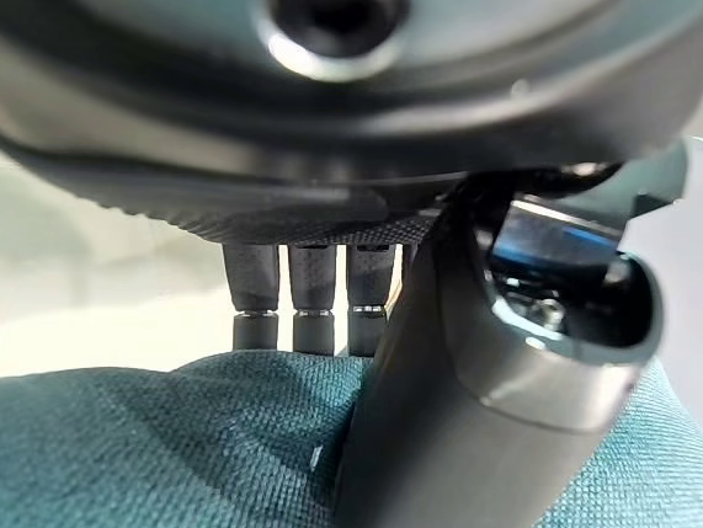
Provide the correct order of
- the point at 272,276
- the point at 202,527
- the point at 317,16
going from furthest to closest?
1. the point at 272,276
2. the point at 202,527
3. the point at 317,16

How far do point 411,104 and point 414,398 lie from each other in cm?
4.6

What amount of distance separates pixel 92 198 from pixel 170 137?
2.4cm

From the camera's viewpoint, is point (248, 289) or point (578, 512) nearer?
point (578, 512)

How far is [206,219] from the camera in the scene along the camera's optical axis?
72 millimetres

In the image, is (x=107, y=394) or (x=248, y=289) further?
(x=248, y=289)

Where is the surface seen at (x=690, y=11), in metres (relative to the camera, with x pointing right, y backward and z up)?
(0.036, -0.041, 0.027)

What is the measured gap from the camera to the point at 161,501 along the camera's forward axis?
0.073m

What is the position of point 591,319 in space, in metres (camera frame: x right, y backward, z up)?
(0.039, -0.060, -0.009)

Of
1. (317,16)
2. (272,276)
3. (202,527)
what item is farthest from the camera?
(272,276)

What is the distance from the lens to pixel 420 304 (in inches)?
2.52

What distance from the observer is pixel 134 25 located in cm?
4.4

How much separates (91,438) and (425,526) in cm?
7.2

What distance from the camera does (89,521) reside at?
0.067 metres

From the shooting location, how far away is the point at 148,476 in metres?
0.076

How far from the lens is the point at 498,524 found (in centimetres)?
6.3

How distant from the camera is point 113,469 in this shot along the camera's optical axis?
2.96 inches

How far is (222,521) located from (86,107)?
7.6cm

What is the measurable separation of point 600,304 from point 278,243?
2.60 inches

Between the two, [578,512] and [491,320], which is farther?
[578,512]

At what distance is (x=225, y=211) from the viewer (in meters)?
0.065

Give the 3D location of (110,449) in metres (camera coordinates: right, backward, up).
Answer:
(-0.052, -0.078, -0.040)
